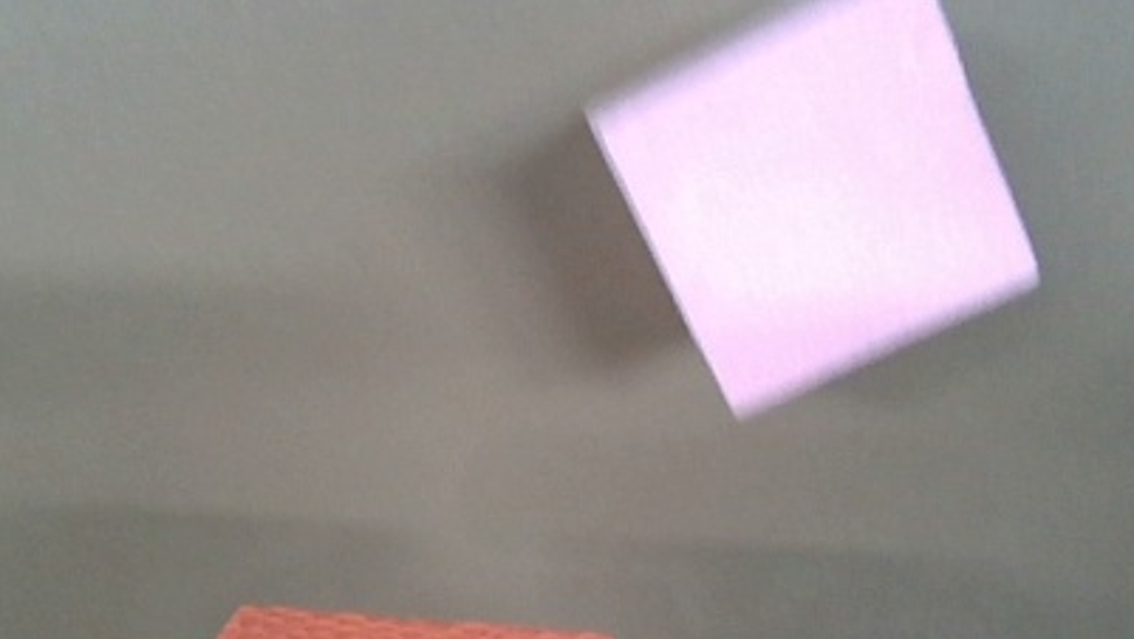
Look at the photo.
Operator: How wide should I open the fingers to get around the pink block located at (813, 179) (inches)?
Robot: 2.3 in.
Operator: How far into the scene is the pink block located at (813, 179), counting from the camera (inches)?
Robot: 7.5 in.
